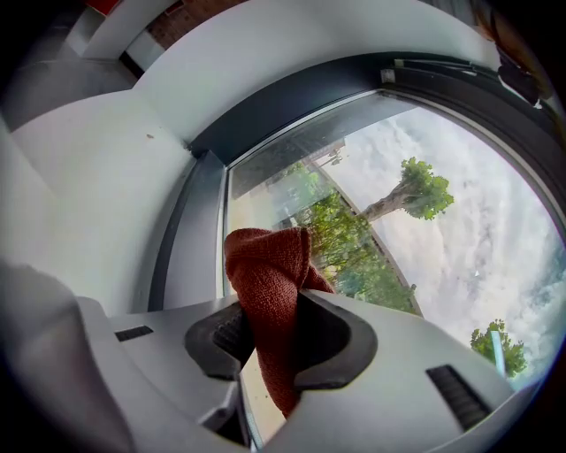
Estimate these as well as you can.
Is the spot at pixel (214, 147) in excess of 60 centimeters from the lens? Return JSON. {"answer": false}
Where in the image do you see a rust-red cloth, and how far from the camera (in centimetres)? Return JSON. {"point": [266, 266], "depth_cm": 8.7}
